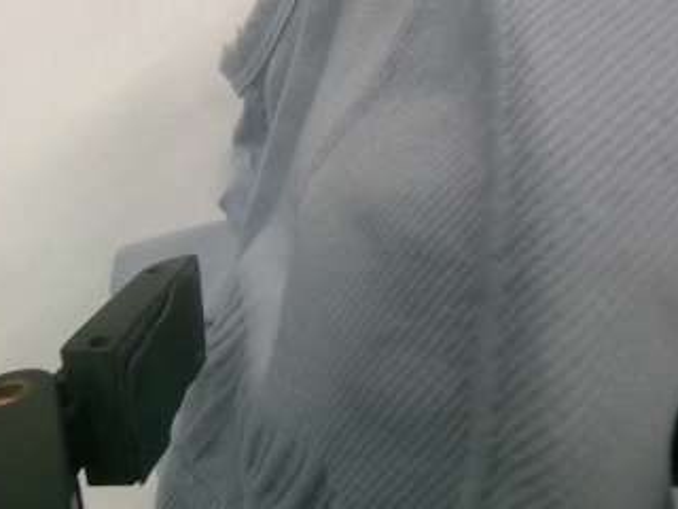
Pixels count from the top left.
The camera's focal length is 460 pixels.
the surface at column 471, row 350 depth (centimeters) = 6.1
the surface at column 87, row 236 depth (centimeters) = 16.1
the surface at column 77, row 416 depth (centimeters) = 6.4
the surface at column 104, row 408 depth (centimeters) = 6.6
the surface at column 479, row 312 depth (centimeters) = 6.1
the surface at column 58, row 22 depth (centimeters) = 19.9
